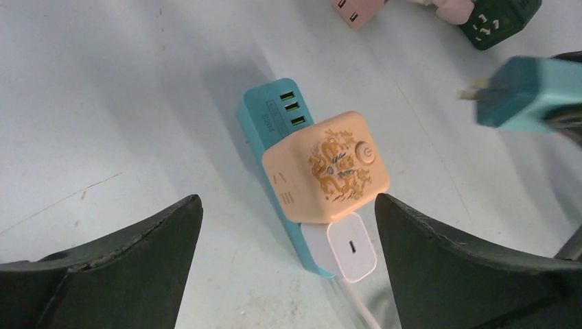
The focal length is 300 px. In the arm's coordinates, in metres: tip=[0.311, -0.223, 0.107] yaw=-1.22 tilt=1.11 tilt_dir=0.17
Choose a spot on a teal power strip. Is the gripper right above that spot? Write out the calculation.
Teal power strip: pixel (273, 114)
Where the gripper would land: (248, 209)
Error right in the picture ≈ 0.011 m
Error up in the picture ≈ 0.071 m
Picture right, in the arm's axes = (cos(yaw), sin(yaw)) = (cos(-1.22), sin(-1.22)) = (0.344, -0.939)
Picture up, in the arm's axes = (-sin(yaw), cos(yaw)) = (0.939, 0.344)
Move = error right × picture right + error up × picture up = 0.011 × (0.344, -0.939) + 0.071 × (0.939, 0.344) = (0.070, 0.014) m
Goal = tip + move = (0.311, -0.223) + (0.070, 0.014) = (0.381, -0.209) m
Length of the move = √(0.070² + 0.014²) = 0.071 m
Lined up (within 0.02 m)? 0.071 ≥ 0.02, so no
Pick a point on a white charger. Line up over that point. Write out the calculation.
White charger: pixel (338, 241)
Where the gripper would land: (248, 209)
Error right in the picture ≈ 0.043 m
Error up in the picture ≈ -0.023 m
Picture right, in the arm's axes = (cos(yaw), sin(yaw)) = (cos(-1.22), sin(-1.22)) = (0.344, -0.939)
Picture up, in the arm's axes = (-sin(yaw), cos(yaw)) = (0.939, 0.344)
Move = error right × picture right + error up × picture up = 0.043 × (0.344, -0.939) + (-0.023) × (0.939, 0.344) = (-0.007, -0.048) m
Goal = tip + move = (0.311, -0.223) + (-0.007, -0.048) = (0.304, -0.271) m
Length of the move = √((-0.007)² + (-0.048)²) = 0.049 m
Lined up already (within 0.02 m)? 0.049 ≥ 0.02, so no
